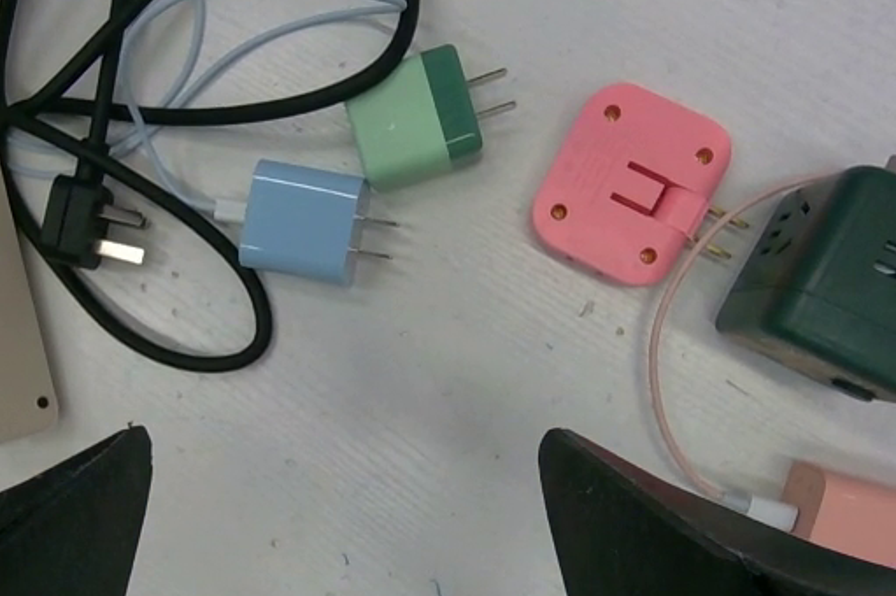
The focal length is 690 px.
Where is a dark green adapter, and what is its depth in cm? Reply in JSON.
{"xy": [828, 283], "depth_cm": 20.3}
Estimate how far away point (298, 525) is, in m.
0.293
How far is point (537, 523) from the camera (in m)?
0.276
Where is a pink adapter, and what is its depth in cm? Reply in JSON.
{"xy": [633, 183], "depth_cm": 24.8}
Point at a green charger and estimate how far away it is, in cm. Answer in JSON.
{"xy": [419, 116], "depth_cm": 24.9}
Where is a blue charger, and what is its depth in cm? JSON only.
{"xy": [304, 221], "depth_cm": 25.7}
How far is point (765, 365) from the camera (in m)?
0.258
